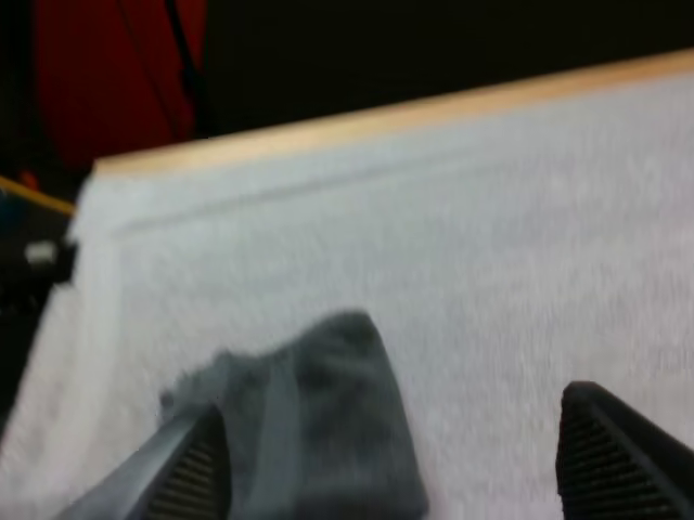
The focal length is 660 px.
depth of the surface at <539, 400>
about 422 mm
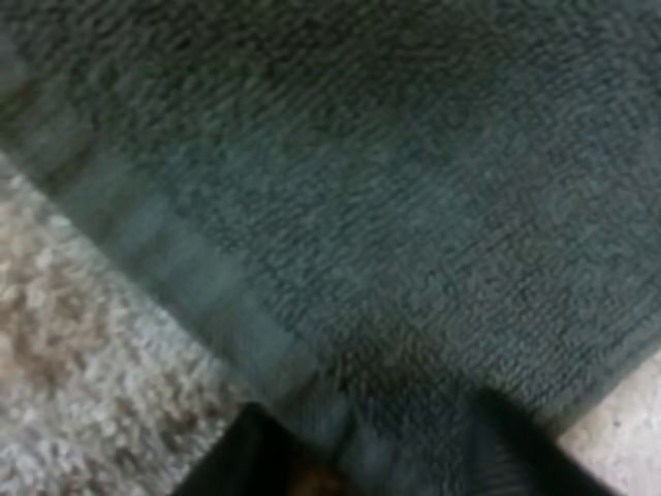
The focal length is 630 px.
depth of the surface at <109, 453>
about 104 mm
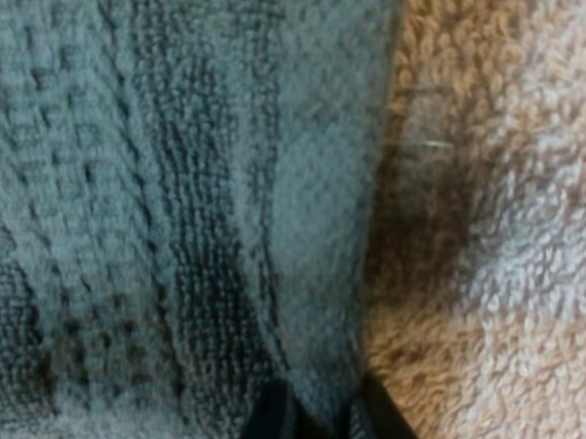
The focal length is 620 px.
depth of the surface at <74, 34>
about 106 mm
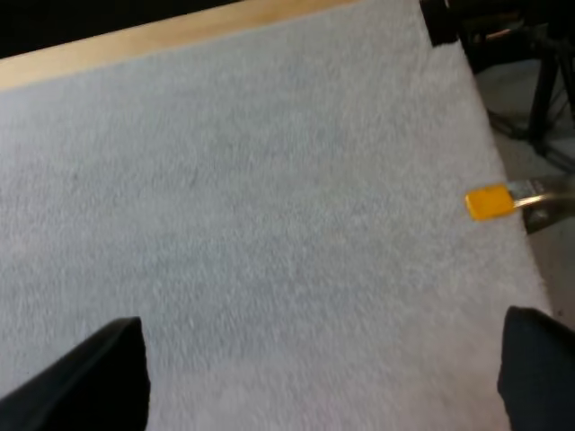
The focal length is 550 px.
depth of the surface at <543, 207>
about 470 mm
